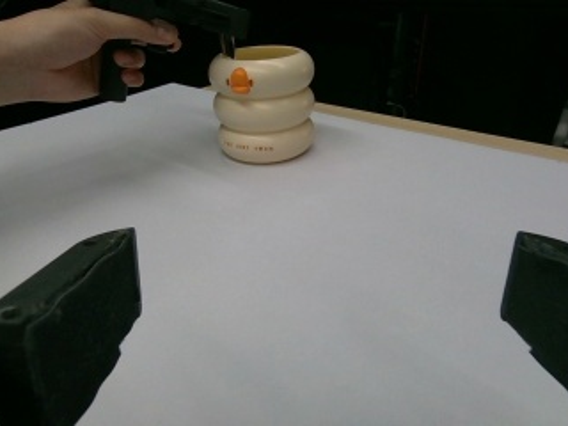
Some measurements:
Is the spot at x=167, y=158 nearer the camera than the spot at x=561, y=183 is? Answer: no
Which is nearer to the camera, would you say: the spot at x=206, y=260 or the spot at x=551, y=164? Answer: the spot at x=206, y=260
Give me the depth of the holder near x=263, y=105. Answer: 354 mm
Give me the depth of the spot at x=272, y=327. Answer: 213 mm
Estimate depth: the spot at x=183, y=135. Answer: 472 mm
